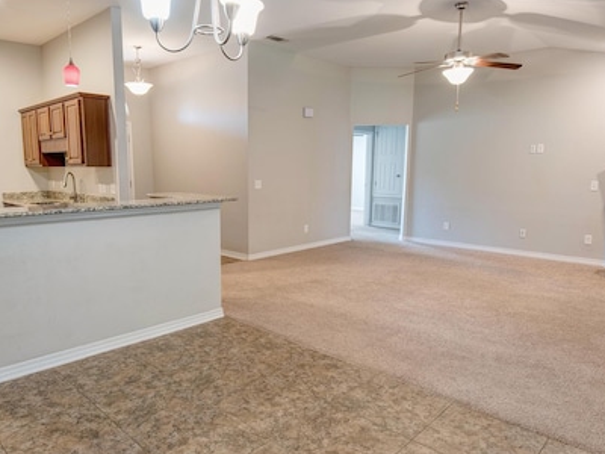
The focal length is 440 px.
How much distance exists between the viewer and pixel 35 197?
5659mm

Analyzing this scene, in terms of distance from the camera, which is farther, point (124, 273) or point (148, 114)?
point (148, 114)

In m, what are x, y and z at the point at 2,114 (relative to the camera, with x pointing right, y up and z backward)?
(-3.84, 1.44, -5.38)

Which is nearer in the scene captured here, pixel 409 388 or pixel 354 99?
pixel 409 388

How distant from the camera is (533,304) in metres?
4.56

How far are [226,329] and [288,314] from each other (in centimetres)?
66

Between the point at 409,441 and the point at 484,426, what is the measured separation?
46 centimetres

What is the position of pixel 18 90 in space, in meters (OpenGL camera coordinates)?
(-3.67, 1.77, -5.47)

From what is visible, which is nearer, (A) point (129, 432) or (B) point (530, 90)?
(A) point (129, 432)

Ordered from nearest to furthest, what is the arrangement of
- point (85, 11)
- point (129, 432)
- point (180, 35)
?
point (129, 432) < point (85, 11) < point (180, 35)

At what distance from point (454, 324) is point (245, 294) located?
202 cm

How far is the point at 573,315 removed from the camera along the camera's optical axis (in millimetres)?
4286

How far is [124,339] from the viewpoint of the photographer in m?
3.23

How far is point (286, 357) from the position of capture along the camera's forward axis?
3134mm

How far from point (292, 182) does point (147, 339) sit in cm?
380

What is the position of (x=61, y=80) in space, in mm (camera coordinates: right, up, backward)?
(-2912, 1752, -5142)

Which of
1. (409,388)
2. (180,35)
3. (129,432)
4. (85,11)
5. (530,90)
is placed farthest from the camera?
(530,90)

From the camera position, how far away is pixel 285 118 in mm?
6388

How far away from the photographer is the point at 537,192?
6.67 metres

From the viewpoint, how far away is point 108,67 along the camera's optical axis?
14.2 feet

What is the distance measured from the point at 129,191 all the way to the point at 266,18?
2.35 meters

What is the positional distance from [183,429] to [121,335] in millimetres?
1263

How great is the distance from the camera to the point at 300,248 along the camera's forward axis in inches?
273
